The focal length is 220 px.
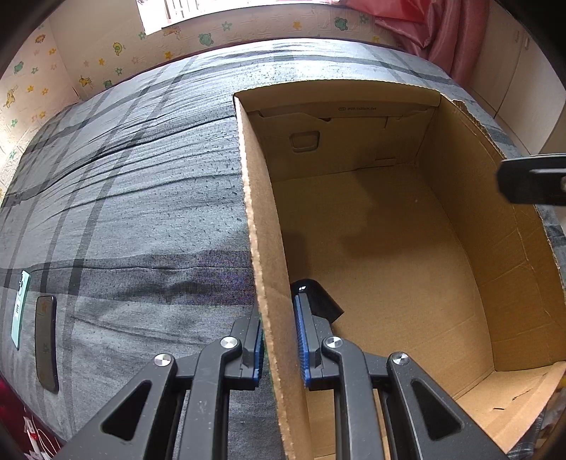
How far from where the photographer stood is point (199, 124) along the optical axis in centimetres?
31.6

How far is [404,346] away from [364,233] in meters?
0.114

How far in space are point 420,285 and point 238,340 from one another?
0.176 meters

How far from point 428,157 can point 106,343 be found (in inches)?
16.93

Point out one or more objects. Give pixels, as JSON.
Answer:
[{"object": "teal card", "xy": [18, 308]}, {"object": "dark phone", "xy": [45, 346]}, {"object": "patterned wall", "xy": [106, 52]}]

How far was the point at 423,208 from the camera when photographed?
0.675 feet

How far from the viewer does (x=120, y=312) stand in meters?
0.180

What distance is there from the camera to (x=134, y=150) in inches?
12.34

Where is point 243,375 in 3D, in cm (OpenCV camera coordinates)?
(-1.2, 4.6, 6.6)

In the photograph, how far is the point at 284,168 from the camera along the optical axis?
0.723 feet

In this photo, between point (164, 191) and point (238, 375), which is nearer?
point (238, 375)

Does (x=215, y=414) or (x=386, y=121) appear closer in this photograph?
(x=215, y=414)

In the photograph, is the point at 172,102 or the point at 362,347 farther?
the point at 172,102

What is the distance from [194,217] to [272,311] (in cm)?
18.5

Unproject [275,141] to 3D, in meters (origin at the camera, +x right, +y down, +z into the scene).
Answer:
(-0.003, -0.098, 0.189)

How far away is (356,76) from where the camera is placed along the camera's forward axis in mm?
378

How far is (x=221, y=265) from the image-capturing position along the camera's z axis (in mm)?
198

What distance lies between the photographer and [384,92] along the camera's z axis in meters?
0.147
